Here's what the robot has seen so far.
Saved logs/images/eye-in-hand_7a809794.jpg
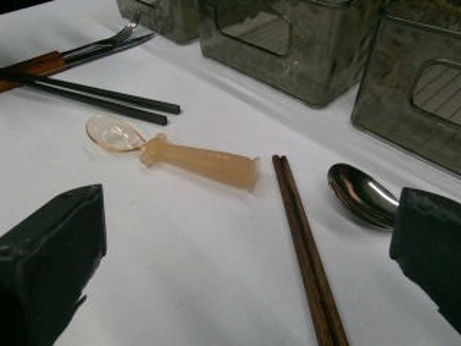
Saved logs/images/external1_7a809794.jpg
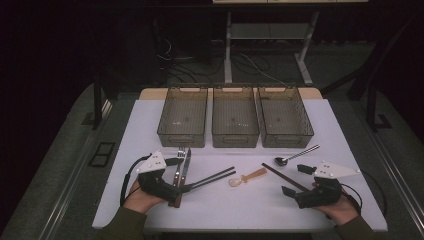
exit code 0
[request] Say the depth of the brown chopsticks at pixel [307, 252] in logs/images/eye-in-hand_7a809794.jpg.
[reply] Estimated at 160 millimetres.
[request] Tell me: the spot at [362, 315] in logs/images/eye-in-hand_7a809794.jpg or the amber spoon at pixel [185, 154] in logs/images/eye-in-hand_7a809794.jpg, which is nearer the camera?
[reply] Closer: the spot at [362, 315] in logs/images/eye-in-hand_7a809794.jpg
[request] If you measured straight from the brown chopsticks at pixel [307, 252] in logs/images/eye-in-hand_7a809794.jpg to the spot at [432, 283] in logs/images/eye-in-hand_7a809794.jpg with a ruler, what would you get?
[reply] I get 85 millimetres.
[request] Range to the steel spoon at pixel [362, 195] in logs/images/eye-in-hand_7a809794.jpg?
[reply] Approximately 169 millimetres.
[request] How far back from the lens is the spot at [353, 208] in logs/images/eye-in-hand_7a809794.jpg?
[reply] The spot at [353, 208] in logs/images/eye-in-hand_7a809794.jpg sits about 167 millimetres away.
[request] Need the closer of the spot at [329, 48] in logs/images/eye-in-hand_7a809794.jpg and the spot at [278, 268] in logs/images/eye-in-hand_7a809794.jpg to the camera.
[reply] It's the spot at [278, 268] in logs/images/eye-in-hand_7a809794.jpg.
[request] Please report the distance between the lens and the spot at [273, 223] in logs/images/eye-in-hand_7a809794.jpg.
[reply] Estimated at 175 millimetres.
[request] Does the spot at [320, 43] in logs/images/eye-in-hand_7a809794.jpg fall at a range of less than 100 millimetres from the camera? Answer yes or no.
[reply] No
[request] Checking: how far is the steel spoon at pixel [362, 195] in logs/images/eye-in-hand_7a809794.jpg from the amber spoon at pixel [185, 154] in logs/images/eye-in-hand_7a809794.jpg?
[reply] ~108 millimetres
